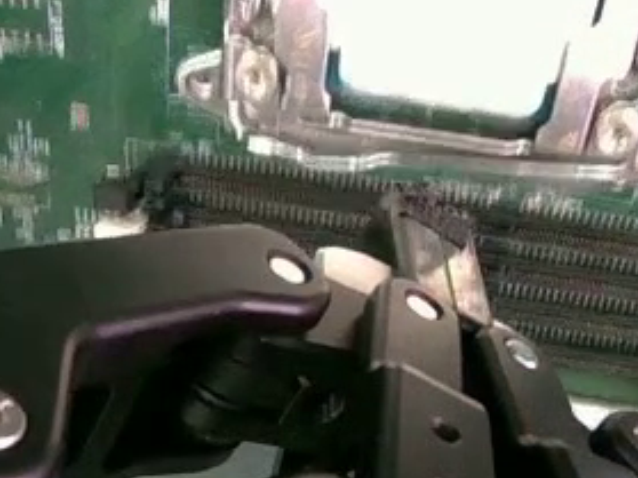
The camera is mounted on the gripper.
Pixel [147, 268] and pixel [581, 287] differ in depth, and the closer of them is pixel [147, 268].
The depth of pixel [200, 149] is 192 millimetres.
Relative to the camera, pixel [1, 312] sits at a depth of 86 millimetres.
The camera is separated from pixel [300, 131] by 181 millimetres.
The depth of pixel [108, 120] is 192 millimetres.
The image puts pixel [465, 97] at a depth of 170 millimetres.
